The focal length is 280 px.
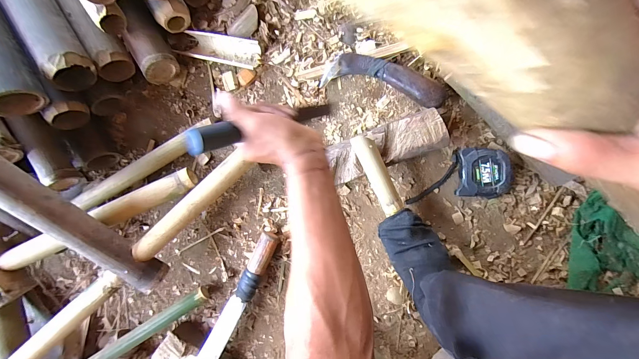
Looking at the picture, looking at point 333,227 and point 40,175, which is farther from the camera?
point 40,175

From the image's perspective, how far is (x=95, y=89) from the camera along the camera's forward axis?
0.538m

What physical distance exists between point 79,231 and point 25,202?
77 millimetres

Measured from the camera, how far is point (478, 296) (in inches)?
10.92

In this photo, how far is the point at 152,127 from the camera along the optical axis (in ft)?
1.921

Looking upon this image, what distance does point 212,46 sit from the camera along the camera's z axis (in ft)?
1.835

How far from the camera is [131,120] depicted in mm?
583

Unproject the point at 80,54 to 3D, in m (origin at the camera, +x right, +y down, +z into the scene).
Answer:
(-0.398, -0.209, 0.462)

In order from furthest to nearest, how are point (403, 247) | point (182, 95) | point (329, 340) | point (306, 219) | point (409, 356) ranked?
1. point (182, 95)
2. point (409, 356)
3. point (403, 247)
4. point (306, 219)
5. point (329, 340)

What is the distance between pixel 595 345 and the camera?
0.156m

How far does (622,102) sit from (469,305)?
0.764 feet

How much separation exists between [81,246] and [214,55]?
1.352 feet

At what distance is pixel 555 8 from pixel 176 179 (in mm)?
530

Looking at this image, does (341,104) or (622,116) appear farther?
(341,104)

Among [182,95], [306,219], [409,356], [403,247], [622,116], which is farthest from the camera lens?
[182,95]

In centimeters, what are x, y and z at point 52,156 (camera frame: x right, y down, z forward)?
(-46.2, -4.0, 48.0)

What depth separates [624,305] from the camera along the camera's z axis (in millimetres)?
165

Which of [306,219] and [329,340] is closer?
[329,340]

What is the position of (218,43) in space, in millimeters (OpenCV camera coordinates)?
(-201, -272, 553)

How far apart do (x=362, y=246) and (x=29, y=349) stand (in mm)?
580

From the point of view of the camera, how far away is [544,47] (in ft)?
0.392

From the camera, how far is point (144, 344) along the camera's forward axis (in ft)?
1.951
